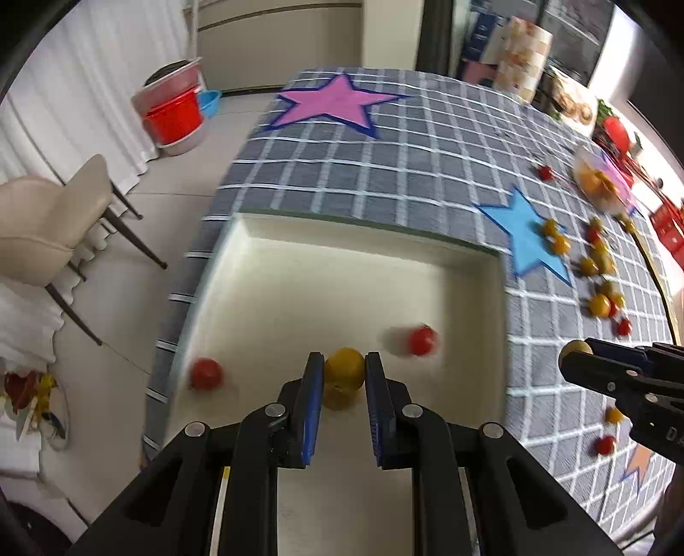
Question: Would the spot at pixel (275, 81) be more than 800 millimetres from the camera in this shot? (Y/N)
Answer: Y

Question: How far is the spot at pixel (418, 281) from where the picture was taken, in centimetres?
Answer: 19.7 centimetres

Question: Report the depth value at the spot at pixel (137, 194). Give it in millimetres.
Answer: 1016 millimetres

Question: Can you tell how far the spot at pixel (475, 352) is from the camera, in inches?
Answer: 6.8 inches

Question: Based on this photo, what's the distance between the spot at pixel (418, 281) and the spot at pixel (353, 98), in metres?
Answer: 0.319 metres

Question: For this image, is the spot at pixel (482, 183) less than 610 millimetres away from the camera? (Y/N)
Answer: Y

